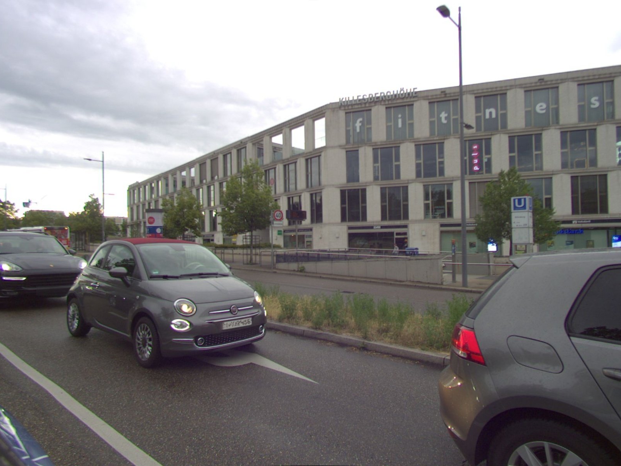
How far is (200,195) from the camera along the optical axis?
2611 inches

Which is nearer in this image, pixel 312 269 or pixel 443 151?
pixel 312 269

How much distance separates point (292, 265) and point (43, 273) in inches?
510

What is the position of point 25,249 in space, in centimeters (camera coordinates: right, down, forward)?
(-795, 46, 1092)

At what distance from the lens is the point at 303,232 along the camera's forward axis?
43722 millimetres

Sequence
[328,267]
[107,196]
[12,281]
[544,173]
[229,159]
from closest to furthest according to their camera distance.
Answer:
[12,281] < [328,267] < [544,173] < [107,196] < [229,159]

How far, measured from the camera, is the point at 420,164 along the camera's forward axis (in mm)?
38084

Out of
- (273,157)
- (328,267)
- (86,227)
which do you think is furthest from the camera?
(273,157)

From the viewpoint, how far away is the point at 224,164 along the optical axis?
194ft

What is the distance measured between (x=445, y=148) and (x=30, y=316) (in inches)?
1420

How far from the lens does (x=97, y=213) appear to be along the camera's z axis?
45130mm

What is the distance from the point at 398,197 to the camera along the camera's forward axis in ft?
127

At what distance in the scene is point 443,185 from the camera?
38.0 meters

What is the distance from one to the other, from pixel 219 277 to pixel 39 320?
4332 mm

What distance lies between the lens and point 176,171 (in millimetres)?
72859

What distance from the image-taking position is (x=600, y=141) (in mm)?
33104

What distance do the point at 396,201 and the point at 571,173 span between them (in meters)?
16.4

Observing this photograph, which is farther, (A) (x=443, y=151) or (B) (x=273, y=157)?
(B) (x=273, y=157)

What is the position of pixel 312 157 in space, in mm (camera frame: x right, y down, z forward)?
(222, -8093, 42841)

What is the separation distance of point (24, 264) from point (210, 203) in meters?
55.5

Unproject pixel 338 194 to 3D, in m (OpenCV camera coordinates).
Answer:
(2.91, -3.90, 40.42)

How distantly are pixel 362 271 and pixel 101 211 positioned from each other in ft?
128

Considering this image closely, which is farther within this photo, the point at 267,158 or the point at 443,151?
the point at 267,158
